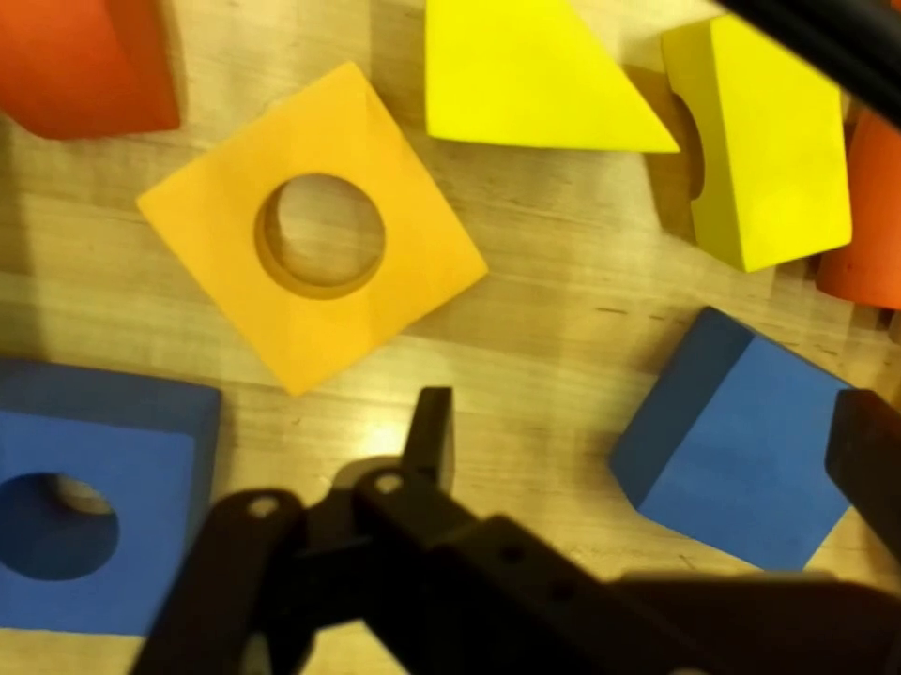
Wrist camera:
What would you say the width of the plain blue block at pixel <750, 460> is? about 8.4 centimetres
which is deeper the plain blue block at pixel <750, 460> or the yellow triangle the plain blue block
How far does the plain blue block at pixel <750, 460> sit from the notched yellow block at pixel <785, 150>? about 10.7 centimetres
